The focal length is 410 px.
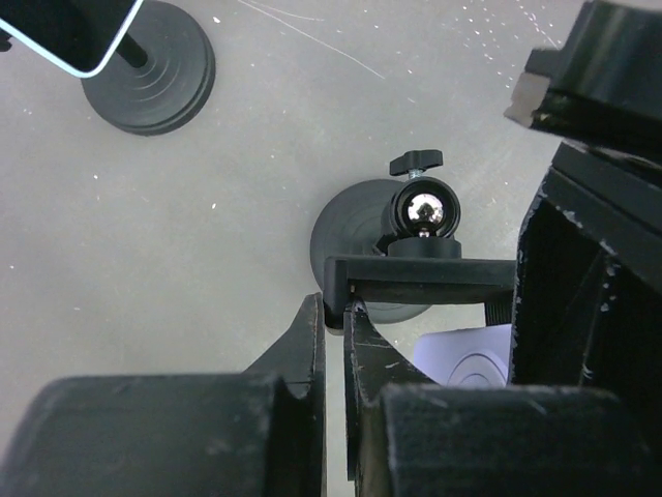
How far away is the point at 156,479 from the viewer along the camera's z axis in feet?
0.10

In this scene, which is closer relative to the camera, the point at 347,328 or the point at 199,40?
the point at 347,328

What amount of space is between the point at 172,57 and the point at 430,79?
0.695ft

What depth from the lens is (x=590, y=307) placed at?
6.9 centimetres

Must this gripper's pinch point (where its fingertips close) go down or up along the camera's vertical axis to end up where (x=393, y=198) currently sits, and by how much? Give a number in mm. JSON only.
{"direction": "up", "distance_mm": 38}

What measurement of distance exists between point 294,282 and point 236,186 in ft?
0.30

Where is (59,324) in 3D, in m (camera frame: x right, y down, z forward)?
(-0.234, 0.064, 0.338)

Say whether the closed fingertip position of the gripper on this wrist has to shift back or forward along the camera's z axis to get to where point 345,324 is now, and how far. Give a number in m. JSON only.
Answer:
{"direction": "back", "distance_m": 0.040}

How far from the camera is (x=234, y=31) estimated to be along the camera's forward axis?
34.1 centimetres

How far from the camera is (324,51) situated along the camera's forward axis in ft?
1.10

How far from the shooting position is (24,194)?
34.4cm

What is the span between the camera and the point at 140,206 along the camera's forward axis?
339 mm

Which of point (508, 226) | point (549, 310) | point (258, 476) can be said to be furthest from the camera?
point (508, 226)

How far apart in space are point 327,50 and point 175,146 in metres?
0.15

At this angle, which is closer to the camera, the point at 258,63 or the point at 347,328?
the point at 347,328

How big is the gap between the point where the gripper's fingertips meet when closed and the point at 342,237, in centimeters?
17.0

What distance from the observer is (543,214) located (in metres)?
0.07

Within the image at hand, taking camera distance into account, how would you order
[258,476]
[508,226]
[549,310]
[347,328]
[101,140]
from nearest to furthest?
1. [258,476]
2. [549,310]
3. [347,328]
4. [508,226]
5. [101,140]

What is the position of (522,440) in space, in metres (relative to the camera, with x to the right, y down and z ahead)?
(0.014, 0.015, 0.030)

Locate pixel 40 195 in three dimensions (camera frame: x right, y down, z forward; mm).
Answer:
(-254, -46, 344)

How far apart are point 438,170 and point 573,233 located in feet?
0.88

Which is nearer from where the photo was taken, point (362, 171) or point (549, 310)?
point (549, 310)

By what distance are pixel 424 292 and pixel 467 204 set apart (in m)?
0.20

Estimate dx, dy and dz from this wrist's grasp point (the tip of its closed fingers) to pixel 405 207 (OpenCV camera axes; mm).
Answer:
(25, -35, 3)

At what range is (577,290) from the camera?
76 millimetres

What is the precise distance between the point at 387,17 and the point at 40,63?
303 mm

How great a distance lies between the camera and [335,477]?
321 mm
